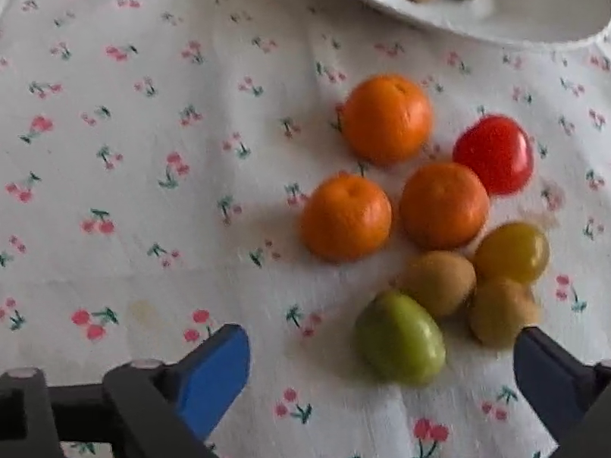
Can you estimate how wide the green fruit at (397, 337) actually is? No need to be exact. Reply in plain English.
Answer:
roughly 0.03 m
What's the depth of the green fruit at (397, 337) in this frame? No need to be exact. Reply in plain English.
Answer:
Approximately 0.19 m.
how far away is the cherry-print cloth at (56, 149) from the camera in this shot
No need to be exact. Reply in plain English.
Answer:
Roughly 0.23 m.
